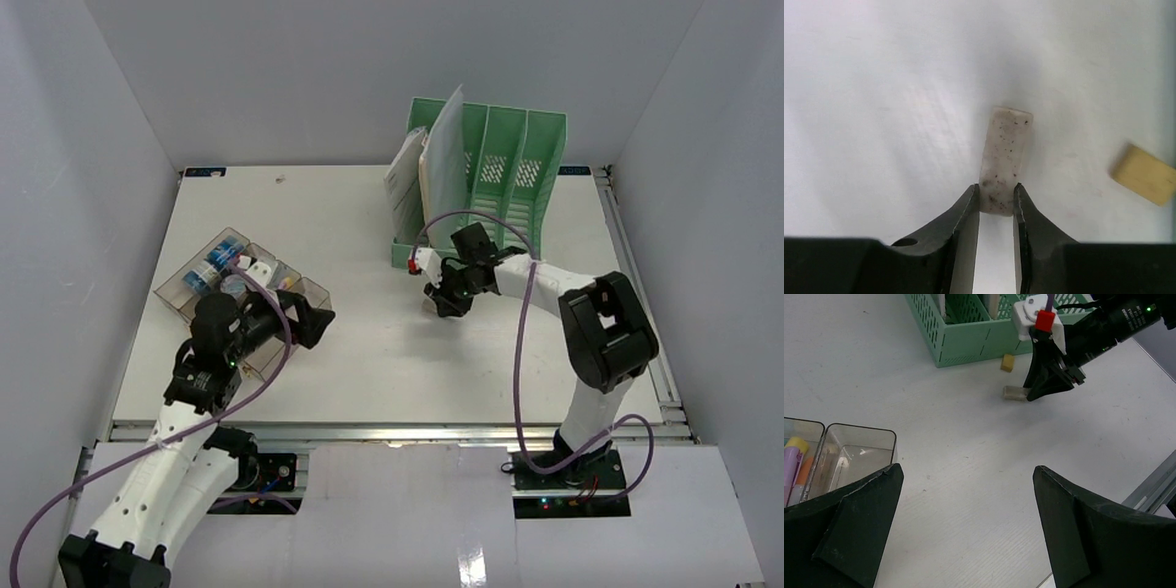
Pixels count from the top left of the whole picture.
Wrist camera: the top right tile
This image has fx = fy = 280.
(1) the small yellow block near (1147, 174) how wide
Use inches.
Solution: Roughly 0.9 inches
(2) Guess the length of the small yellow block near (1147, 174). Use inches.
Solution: Roughly 1.4 inches
